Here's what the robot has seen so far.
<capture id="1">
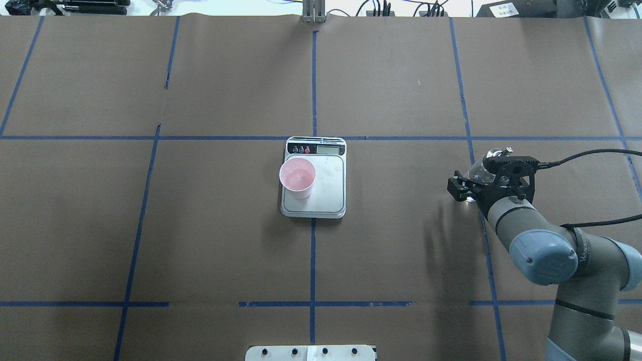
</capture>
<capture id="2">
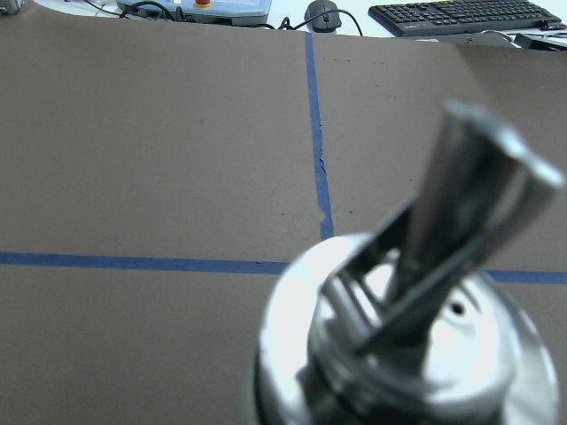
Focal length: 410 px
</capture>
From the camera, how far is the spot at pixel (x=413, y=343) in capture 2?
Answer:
149mm
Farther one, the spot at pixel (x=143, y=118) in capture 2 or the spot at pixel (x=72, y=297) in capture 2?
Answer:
the spot at pixel (x=143, y=118) in capture 2
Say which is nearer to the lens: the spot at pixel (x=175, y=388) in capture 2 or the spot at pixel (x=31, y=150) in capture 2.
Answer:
the spot at pixel (x=175, y=388) in capture 2
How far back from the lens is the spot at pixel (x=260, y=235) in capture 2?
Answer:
304mm
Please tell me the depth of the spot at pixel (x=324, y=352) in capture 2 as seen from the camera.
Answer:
149mm
